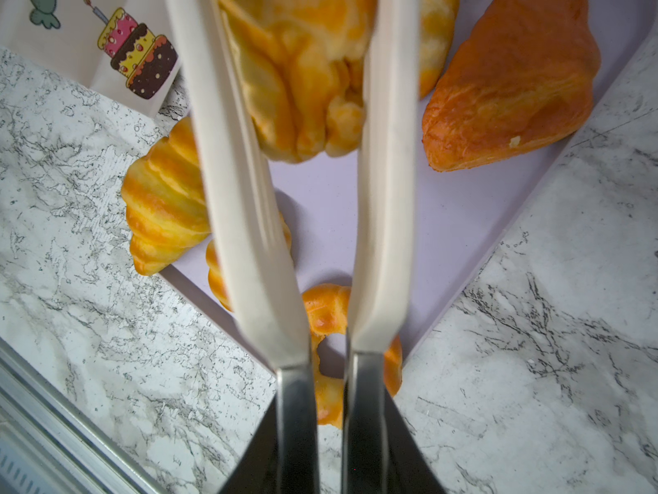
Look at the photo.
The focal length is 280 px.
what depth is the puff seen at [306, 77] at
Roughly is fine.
Approximately 7cm.
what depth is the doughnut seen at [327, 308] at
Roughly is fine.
Approximately 22cm.
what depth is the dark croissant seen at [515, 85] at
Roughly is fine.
Approximately 16cm.
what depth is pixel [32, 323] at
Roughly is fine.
Approximately 32cm.
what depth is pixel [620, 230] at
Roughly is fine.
Approximately 20cm.
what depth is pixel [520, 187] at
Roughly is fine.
Approximately 20cm.
